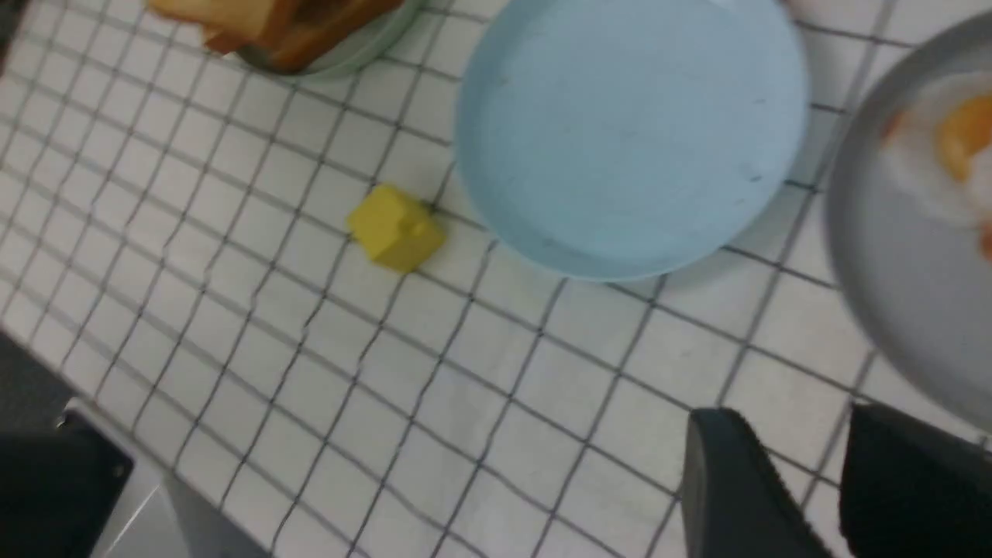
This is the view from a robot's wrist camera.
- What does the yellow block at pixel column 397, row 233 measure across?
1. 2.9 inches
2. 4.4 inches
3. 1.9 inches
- 3
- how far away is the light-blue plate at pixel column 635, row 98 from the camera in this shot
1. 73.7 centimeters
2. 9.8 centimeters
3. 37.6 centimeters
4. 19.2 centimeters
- 3
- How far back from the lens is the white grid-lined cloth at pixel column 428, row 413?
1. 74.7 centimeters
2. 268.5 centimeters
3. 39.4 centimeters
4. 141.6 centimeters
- 3
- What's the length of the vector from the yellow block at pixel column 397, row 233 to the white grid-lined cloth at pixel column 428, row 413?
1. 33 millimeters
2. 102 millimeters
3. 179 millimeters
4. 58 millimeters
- 2
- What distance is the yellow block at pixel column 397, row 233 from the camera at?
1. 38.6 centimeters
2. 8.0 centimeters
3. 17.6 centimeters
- 1
